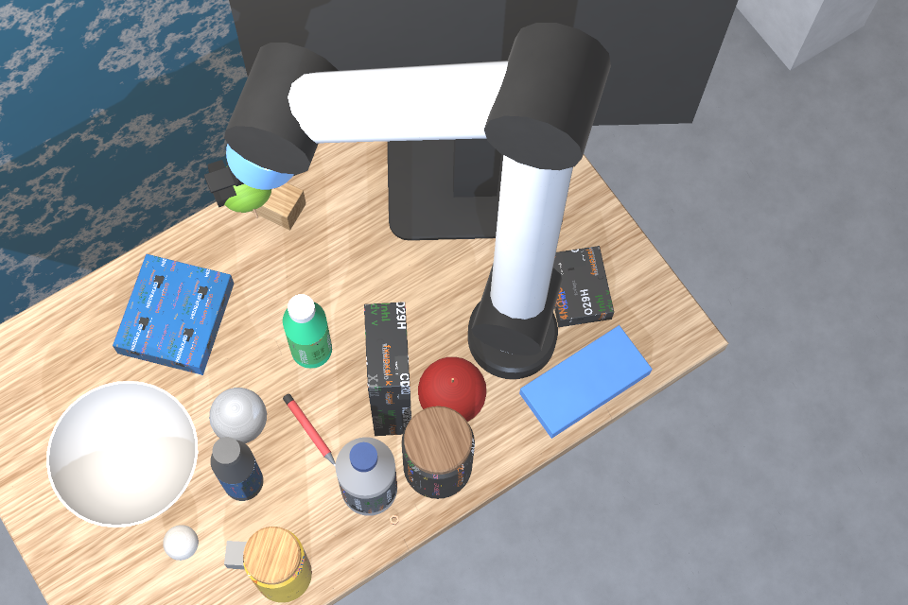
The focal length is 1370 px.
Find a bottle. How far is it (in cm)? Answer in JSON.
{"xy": [306, 332], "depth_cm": 155.7}
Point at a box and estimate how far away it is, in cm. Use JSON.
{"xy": [173, 314], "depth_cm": 165.1}
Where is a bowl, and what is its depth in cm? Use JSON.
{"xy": [122, 454], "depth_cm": 161.7}
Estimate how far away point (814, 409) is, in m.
2.589
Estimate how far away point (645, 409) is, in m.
2.583
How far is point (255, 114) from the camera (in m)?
1.206
